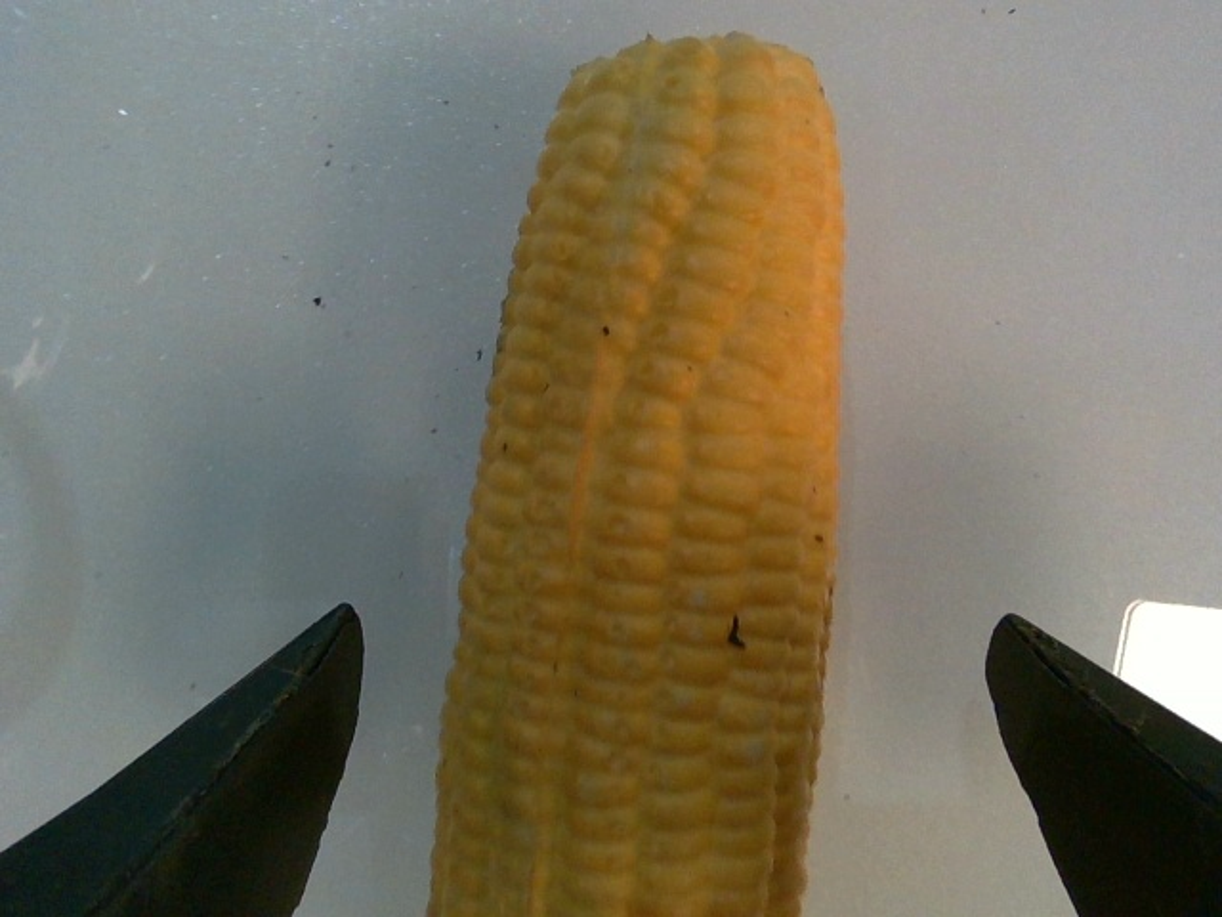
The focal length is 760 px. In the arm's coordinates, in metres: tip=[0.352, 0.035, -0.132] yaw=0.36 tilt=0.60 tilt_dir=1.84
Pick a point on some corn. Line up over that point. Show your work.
Corn: at (650, 518)
Going straight down, the gripper lands at: (671, 638)
Gap right in the picture ≈ -0.006 m
Gap up in the picture ≈ 0.016 m
Picture right, in the arm's axes = (cos(yaw), sin(yaw)) = (cos(0.36), sin(0.36)) = (0.936, 0.352)
Picture up, in the arm's axes = (-sin(yaw), cos(yaw)) = (-0.352, 0.936)
Move = gap right × picture right + gap up × picture up = -0.006 × (0.936, 0.352) + 0.016 × (-0.352, 0.936) = (-0.011, 0.013) m
New position = tip + move = (0.352, 0.035) + (-0.011, 0.013) = (0.341, 0.048) m
Distance to move = √((-0.011)² + 0.013²) = 0.017 m
Lined up to begin with (within 0.02 m)? 0.017 < 0.02, so yes
